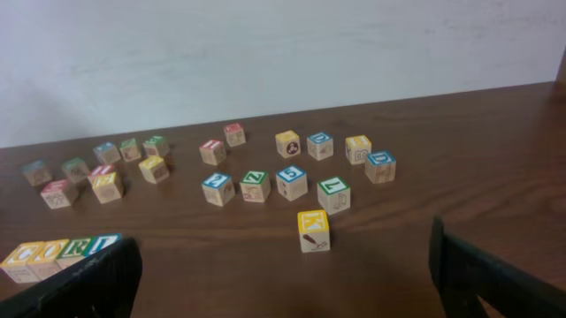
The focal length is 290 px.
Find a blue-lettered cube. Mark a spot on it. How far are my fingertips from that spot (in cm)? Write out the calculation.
Where the fingertips would meet: at (279, 262), depth ≈ 9.5 cm
Blue-lettered cube: at (292, 176), depth ≈ 36.7 cm
Forward = object depth - fingertip depth = 36.7 - 9.5 = 27.2 cm
Right of the fingertips ≈ 1.6 cm
Down from the fingertips ≈ -1.1 cm
Total distance = √(forward² + right² + down²) = √(27.2² + 1.6² + (-1.1)²) = 27.3 cm
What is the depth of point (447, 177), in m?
0.38
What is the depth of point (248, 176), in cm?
37.9
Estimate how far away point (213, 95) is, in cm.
60.1
